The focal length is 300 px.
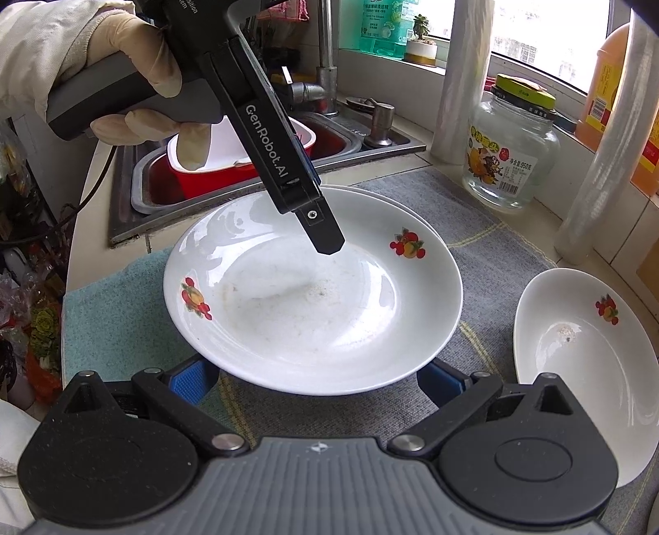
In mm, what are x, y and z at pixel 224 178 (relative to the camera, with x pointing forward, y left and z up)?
(333, 110, 121)

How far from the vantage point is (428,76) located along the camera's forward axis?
1.331 feet

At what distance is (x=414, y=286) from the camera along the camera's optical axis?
0.574ft

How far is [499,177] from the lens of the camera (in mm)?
281

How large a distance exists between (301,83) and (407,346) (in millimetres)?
497

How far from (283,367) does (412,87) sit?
528 mm

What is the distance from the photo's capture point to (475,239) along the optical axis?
26.9cm

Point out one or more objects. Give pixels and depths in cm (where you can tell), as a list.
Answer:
- glass jar [511, 152]
- top plate [312, 296]: 17.4 cm

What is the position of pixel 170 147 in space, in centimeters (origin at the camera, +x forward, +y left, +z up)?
(38.1, 21.7, 19.8)

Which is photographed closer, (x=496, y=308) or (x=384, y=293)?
(x=384, y=293)

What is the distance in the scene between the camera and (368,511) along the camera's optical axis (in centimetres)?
3.9

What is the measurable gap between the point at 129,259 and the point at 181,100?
0.548 feet

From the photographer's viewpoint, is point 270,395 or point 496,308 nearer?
point 270,395

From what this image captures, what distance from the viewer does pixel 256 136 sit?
0.397 feet

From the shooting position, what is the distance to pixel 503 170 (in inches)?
10.72

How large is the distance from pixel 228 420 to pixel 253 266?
0.093m

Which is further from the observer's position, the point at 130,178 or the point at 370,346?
the point at 130,178

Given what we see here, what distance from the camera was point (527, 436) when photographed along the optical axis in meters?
0.050
